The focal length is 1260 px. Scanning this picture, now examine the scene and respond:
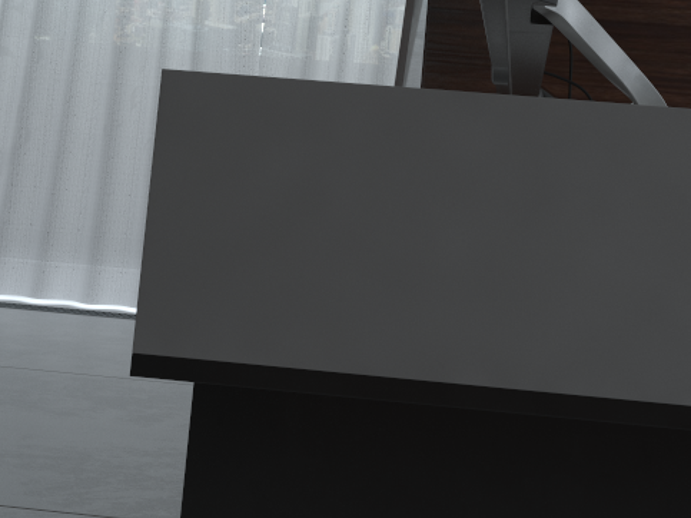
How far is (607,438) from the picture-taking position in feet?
3.25

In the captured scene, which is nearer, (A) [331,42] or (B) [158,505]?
(B) [158,505]

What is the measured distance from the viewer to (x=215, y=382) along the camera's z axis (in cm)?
85

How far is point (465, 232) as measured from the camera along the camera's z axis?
2.69 feet

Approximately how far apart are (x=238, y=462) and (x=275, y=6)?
122 inches

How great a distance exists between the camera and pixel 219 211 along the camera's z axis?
0.84 meters

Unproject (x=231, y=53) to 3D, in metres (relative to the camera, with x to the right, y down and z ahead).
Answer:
(-0.37, -0.65, 4.00)

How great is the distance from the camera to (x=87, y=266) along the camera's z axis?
406cm

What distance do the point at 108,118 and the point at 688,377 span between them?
3395 mm

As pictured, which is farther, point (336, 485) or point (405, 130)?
point (336, 485)

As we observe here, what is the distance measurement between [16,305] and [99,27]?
90 centimetres

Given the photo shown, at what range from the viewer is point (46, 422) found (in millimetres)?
2245

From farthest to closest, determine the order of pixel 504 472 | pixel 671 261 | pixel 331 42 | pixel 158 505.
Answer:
pixel 331 42 → pixel 158 505 → pixel 504 472 → pixel 671 261

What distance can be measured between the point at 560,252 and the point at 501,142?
80 millimetres

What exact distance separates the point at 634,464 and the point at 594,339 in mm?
211

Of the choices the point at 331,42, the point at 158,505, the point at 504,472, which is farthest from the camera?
the point at 331,42

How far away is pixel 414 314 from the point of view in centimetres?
83

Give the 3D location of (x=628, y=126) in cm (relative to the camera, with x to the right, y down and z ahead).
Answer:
(18, -8, 80)

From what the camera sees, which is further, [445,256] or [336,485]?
[336,485]

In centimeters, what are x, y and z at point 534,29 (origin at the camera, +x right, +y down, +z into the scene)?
(17, -21, 112)

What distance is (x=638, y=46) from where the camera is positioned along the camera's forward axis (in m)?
2.18

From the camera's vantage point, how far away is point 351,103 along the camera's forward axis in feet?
2.72

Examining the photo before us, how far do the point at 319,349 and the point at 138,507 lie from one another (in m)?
0.97
